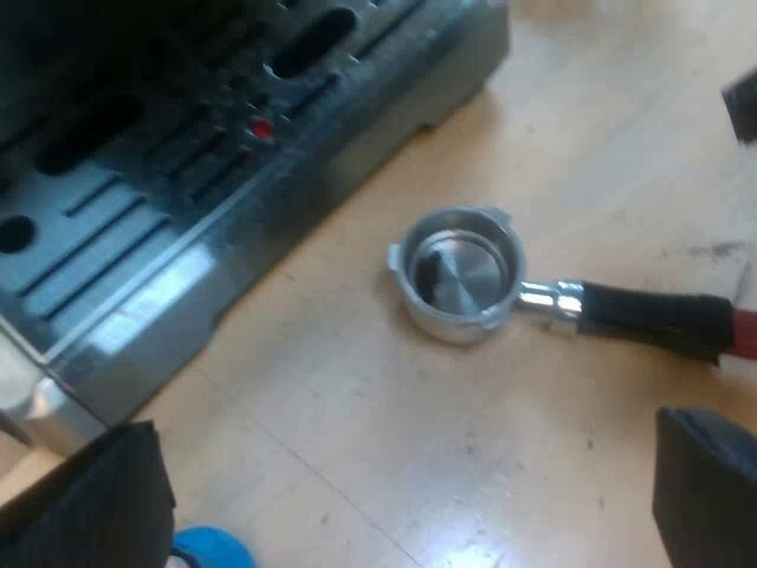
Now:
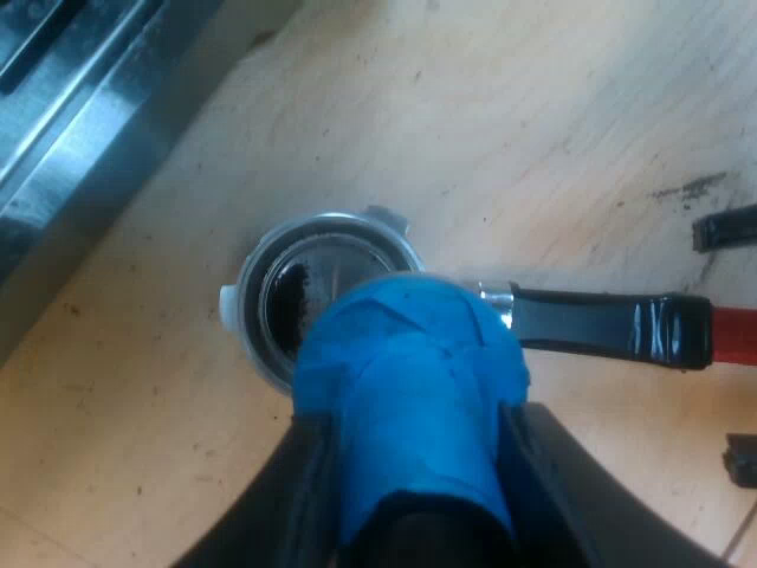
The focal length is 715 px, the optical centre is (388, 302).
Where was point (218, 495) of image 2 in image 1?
[364, 409]
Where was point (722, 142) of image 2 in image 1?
[740, 222]
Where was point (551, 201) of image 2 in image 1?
[613, 247]
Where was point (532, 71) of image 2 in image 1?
[598, 169]
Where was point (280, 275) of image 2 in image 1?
[424, 255]
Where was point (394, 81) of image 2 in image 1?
[504, 168]
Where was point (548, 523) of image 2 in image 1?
on the gripper
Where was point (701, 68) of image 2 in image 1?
[721, 176]
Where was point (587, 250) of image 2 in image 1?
[640, 281]
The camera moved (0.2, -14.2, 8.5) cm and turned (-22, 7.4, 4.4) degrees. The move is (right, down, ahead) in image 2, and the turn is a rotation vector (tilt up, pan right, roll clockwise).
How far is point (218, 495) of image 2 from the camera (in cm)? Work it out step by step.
Same point in image 1: (364, 409)
Lens distortion: small
Without the rotation = (364, 409) rotated by (22, -7.4, -4.4) degrees = (266, 135)
Shift in y = 135 − 495 = -360 px
Pixels from centre = 135 − 302 = -167 px
Depth = (focal length × move down − pixels from centre × move ahead) / shift = (715 × (-14.2) − (-167) × 8.5) / (-360) = (-10153 − (-1419.5)) / (-360) = -8733.5 / (-360) = 24.3 cm
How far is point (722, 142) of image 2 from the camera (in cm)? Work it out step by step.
Same point in image 1: (740, 222)
Lens distortion: small
Without the rotation = (740, 222) rotated by (22, -7.4, -4.4) degrees = (650, -98)
Shift in y = -98 − 142 = -240 px
Pixels from centre = -98 − 302 = -400 px
Depth = (focal length × move down − pixels from centre × move ahead) / shift = (715 × (-14.2) − (-400) × 8.5) / (-240) = (-10153 − (-3400)) / (-240) = -6753 / (-240) = 28.1 cm
